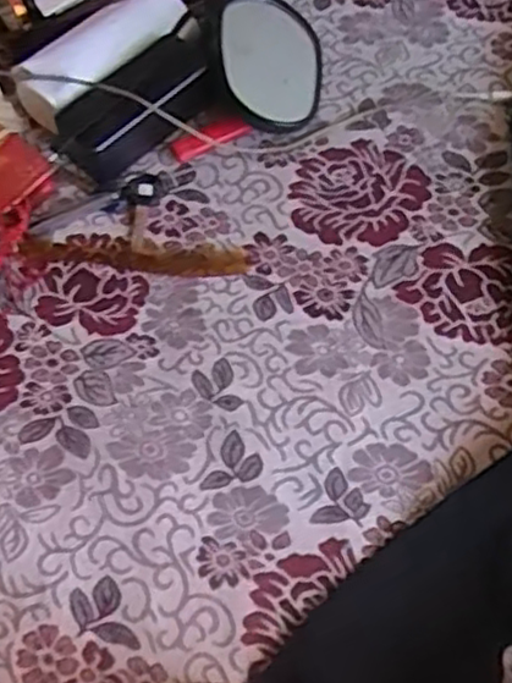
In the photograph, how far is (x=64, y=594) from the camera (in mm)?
531

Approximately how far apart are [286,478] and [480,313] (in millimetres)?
185

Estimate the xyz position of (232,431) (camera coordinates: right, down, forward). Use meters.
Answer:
(-0.016, 0.060, 0.573)

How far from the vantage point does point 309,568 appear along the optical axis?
1.757 feet

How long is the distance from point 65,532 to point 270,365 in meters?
0.174

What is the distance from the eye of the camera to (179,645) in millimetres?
517

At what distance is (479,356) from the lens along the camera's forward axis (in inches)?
23.33

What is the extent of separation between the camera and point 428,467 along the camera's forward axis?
562 mm

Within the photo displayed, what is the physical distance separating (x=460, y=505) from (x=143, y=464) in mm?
204

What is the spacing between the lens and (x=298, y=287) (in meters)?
0.622

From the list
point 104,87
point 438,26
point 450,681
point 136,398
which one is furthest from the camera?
point 438,26

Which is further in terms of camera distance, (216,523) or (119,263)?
(119,263)

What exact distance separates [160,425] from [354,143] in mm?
282

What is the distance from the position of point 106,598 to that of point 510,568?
0.803ft

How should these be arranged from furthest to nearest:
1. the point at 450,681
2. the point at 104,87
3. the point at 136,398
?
the point at 104,87 > the point at 136,398 > the point at 450,681

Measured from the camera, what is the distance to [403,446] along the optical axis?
1.865 ft

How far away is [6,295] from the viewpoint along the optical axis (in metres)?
0.626

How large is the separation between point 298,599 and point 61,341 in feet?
0.796

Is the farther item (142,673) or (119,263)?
(119,263)

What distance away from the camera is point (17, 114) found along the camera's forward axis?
2.283 ft

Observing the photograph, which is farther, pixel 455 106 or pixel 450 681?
pixel 455 106

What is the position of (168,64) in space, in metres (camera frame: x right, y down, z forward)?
(-0.073, -0.231, 0.678)

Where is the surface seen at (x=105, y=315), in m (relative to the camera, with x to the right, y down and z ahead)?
(-0.111, -0.019, 0.617)
